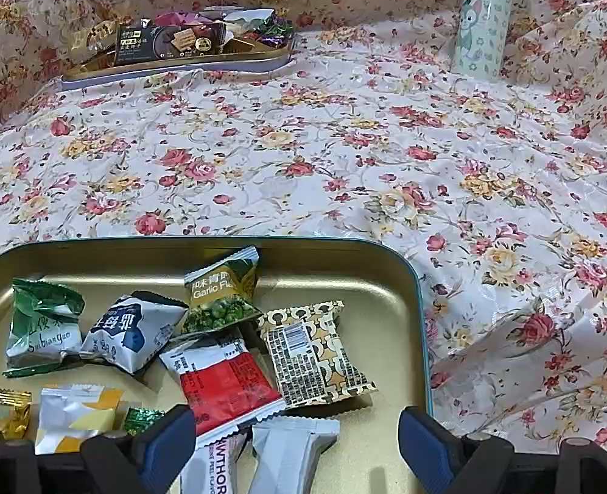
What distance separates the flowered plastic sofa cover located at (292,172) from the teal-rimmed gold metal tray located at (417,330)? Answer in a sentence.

The distance is about 0.182 m.

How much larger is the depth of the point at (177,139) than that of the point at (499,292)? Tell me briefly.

Approximately 0.142 m.

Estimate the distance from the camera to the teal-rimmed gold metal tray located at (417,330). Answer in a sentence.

It's about 0.232 m away.

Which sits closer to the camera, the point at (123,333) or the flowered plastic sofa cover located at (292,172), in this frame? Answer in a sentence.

The point at (123,333) is closer.

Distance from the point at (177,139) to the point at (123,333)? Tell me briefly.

Estimated: 0.236 m.

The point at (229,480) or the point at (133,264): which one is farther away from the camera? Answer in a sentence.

That would be the point at (133,264).

